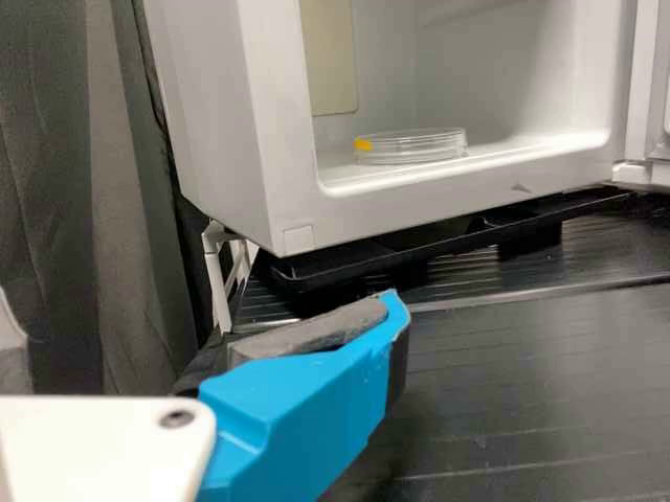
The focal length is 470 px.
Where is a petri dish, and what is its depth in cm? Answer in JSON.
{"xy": [431, 143], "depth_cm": 36.1}
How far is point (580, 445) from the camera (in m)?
0.162
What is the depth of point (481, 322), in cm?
25.2
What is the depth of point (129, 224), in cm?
70.3
